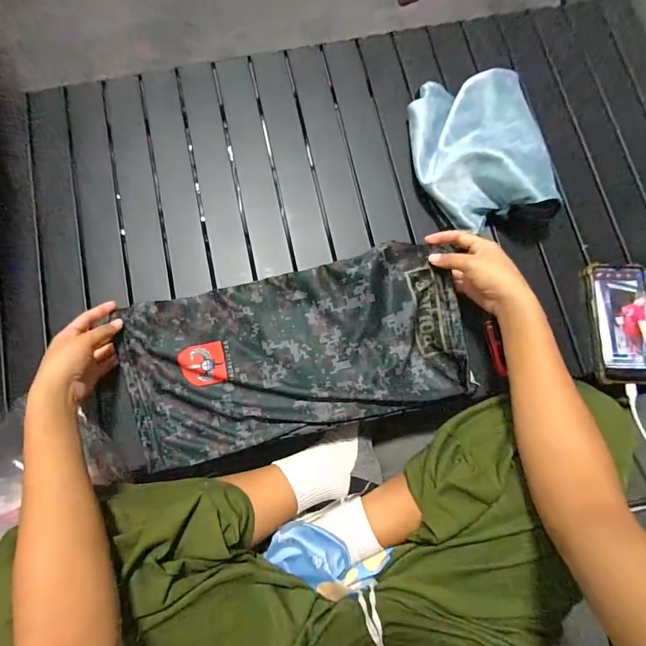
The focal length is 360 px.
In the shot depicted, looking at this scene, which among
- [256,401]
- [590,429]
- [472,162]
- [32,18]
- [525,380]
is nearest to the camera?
[590,429]

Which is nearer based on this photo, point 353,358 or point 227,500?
point 227,500

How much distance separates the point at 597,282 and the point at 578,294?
1.05 inches

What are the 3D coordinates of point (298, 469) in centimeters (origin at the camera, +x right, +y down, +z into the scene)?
(-3.6, 20.6, 47.8)

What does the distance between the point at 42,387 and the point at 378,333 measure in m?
0.390

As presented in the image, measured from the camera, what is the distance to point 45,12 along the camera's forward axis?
48.64 inches

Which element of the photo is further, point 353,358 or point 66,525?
point 353,358

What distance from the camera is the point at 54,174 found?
1.700 feet

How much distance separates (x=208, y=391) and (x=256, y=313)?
0.403 ft

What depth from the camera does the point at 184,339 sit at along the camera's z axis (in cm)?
46.3

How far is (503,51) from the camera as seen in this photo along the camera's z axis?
0.627 m

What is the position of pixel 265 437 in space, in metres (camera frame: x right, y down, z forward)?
(-0.077, 0.149, 0.444)

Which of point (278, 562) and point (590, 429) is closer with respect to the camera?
point (590, 429)

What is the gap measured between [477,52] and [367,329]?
0.515 metres

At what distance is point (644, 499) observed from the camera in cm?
51.1

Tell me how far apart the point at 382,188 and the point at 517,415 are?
0.359 metres

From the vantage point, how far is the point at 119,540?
0.999ft

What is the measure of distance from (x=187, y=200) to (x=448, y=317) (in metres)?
0.406

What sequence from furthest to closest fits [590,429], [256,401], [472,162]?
[472,162], [256,401], [590,429]

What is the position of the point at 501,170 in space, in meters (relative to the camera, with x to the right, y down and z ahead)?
(0.225, -0.192, 0.499)

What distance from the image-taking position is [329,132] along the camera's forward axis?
0.570m

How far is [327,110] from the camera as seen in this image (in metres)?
0.580

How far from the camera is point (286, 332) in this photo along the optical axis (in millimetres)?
490
